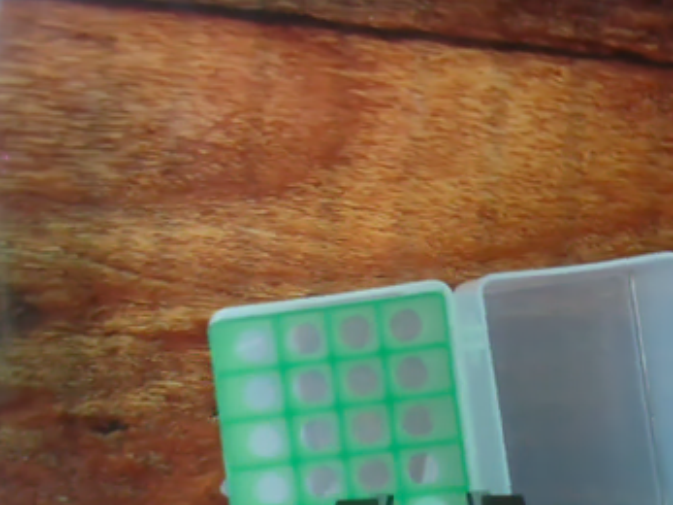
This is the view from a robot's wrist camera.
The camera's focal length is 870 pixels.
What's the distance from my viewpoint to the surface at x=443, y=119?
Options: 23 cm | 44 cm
44 cm
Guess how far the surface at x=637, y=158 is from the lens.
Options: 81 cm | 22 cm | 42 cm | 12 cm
42 cm
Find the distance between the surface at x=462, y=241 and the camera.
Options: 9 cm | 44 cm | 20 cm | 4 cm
44 cm
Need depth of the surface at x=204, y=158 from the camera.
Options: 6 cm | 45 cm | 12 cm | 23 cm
45 cm
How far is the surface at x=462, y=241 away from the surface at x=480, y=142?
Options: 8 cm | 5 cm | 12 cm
5 cm
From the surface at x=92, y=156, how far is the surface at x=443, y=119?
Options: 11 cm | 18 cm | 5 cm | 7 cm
18 cm
